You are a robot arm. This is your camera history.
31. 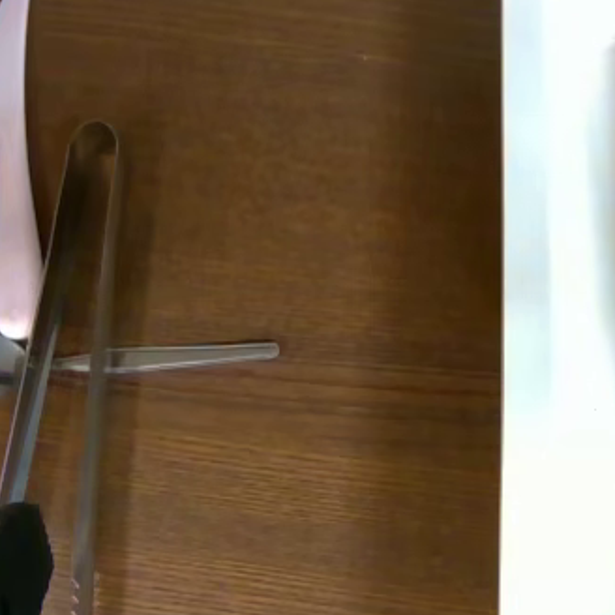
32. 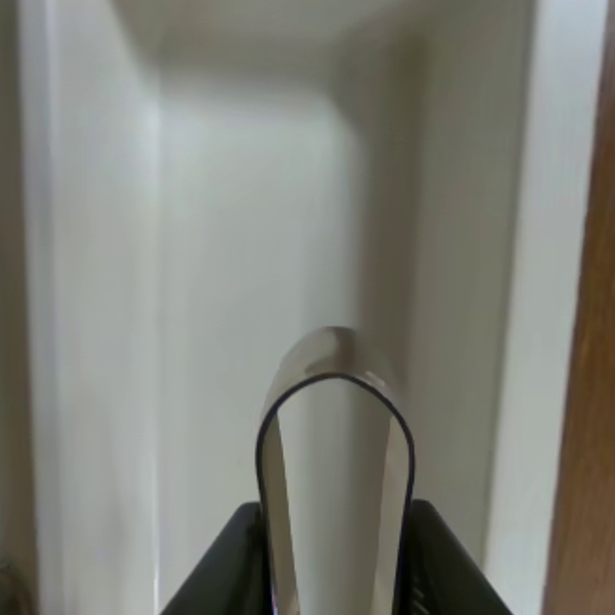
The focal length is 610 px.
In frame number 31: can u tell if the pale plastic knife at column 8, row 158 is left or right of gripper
left
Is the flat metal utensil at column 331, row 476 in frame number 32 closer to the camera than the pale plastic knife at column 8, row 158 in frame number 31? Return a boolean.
true
